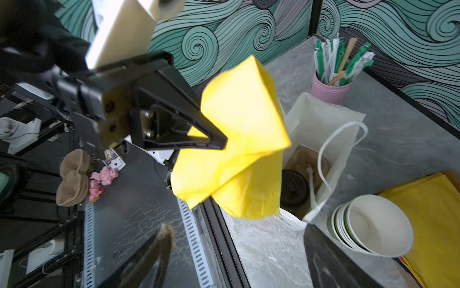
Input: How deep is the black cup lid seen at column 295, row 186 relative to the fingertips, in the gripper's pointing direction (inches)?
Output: 9.5 in
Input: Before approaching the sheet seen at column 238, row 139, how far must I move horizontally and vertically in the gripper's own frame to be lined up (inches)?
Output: right by 0.1 in, up by 1.2 in
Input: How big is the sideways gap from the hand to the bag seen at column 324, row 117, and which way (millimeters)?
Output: right by 190 mm
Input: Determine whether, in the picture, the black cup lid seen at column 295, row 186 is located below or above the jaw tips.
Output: above
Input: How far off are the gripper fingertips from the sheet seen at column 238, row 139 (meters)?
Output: 0.064 m
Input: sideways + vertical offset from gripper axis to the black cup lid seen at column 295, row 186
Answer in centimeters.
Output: right by 14.4 cm, down by 17.3 cm
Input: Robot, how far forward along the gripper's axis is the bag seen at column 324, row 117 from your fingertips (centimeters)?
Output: 27.4 cm
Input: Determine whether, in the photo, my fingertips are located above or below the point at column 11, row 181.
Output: below
